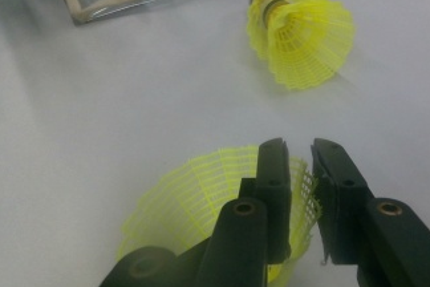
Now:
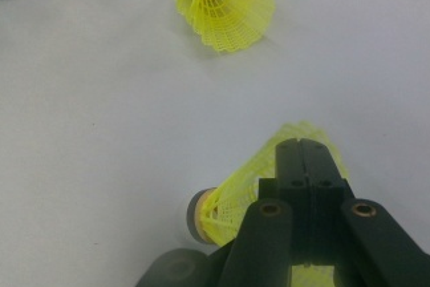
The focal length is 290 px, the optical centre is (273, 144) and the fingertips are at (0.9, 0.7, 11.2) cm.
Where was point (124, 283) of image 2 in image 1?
out of view
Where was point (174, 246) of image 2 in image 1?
out of view
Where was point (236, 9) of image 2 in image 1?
[308, 44]
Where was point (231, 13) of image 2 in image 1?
[302, 48]
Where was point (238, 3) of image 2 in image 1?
[310, 37]
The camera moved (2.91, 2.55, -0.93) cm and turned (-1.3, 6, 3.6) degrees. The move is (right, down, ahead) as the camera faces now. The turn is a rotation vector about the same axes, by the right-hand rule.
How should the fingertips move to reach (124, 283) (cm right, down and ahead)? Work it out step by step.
Same point in image 1: out of view, so can't triangulate
Depth ≈ 13.8 cm
Right of the camera = (x - centre x) × depth / focal length = (124 - 273) × 13.8 / 290 = -7.1 cm
Down from the camera = (y - centre y) × depth / focal length = (283 - 144) × 13.8 / 290 = 6.6 cm
From the fingertips = (right, down, depth) - fingertips = (-7.1, 6.6, 13.8) - (0.9, 0.7, 11.2) = (-8.0, 5.9, 2.6) cm
Between the fingers? no
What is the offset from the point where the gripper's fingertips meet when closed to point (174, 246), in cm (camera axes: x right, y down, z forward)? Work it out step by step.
Same point in image 1: out of view, so can't triangulate
Depth ≈ 14.8 cm
Right of the camera = (x - centre x) × depth / focal length = (174 - 273) × 14.8 / 290 = -5.1 cm
Down from the camera = (y - centre y) × depth / focal length = (246 - 144) × 14.8 / 290 = 5.2 cm
From the fingertips = (right, down, depth) - fingertips = (-5.1, 5.2, 14.8) - (0.9, 0.7, 11.2) = (-6.0, 4.5, 3.6) cm
Between the fingers? no
